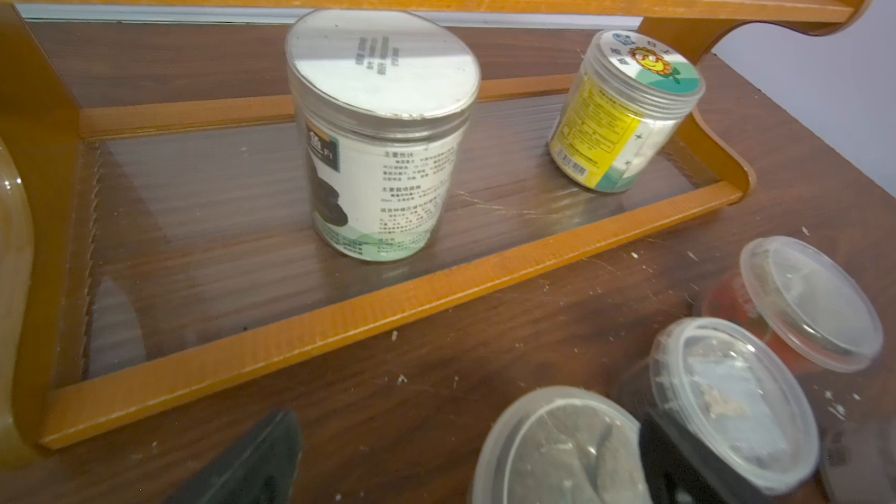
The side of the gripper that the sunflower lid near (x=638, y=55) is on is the right.
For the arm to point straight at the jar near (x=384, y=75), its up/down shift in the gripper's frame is 6.7 centimeters up.
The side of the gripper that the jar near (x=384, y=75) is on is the left.
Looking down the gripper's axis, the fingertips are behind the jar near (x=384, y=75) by 9.9 centimeters.
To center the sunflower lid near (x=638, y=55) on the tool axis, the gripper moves 12.5 centimeters right and 6.5 centimeters up.
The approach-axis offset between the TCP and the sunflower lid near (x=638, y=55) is 21.1 centimeters.
